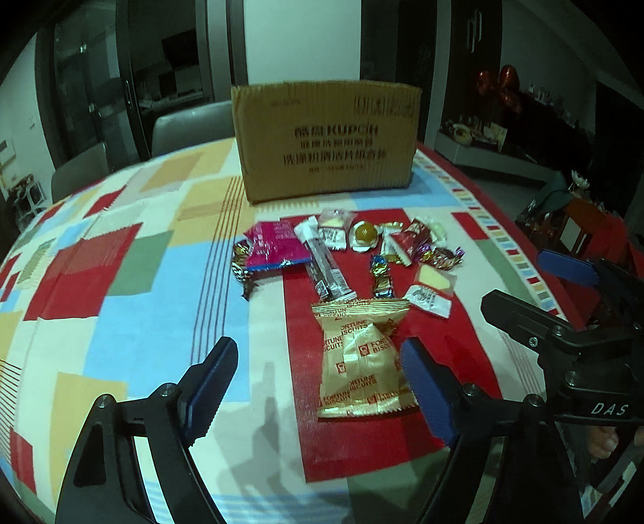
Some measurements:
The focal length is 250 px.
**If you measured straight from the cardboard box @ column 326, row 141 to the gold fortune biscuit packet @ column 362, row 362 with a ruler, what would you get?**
around 248 millimeters

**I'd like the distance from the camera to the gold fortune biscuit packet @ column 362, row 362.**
around 139 millimeters

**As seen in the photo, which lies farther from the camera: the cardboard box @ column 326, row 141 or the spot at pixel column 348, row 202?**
the spot at pixel column 348, row 202

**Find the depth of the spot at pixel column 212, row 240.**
around 266 millimeters

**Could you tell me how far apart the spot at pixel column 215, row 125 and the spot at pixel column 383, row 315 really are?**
around 704 millimeters

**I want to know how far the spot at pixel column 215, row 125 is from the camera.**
around 573 millimeters

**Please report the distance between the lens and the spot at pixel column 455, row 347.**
around 174 millimeters

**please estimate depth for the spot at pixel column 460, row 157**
around 1805 millimeters

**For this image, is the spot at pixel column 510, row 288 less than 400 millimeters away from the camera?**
yes

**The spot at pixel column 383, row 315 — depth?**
around 152 millimeters

